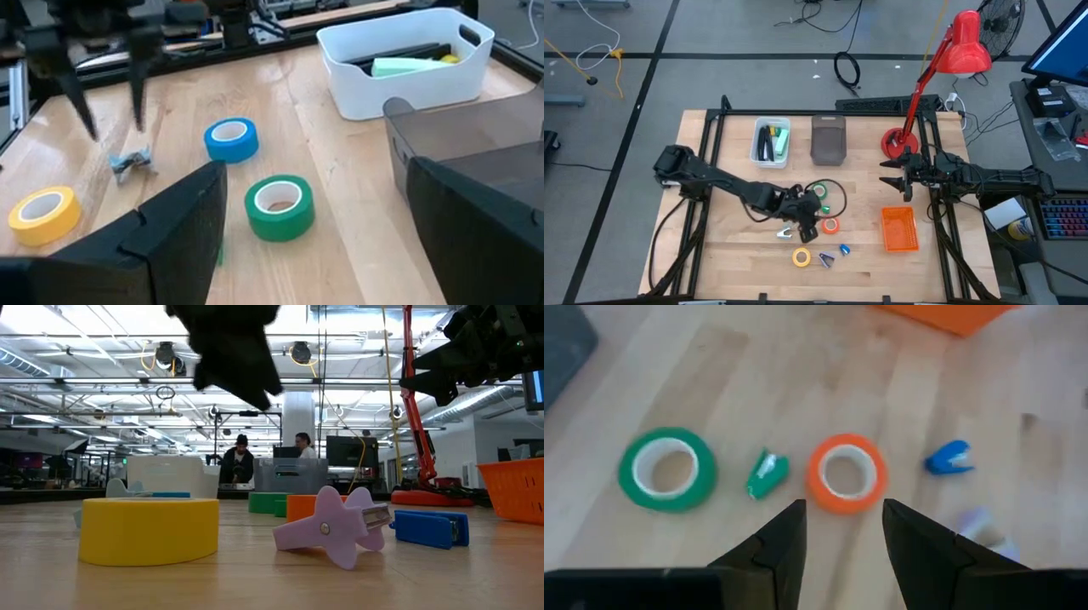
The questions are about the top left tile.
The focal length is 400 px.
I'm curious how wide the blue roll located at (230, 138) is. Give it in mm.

61 mm

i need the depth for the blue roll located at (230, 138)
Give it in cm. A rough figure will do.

47 cm

